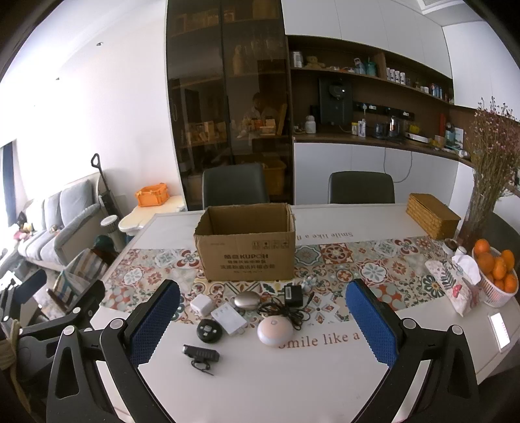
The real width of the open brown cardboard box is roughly 23.2cm.
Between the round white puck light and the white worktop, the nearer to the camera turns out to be the white worktop.
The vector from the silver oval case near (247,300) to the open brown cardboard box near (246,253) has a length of 10.8cm.
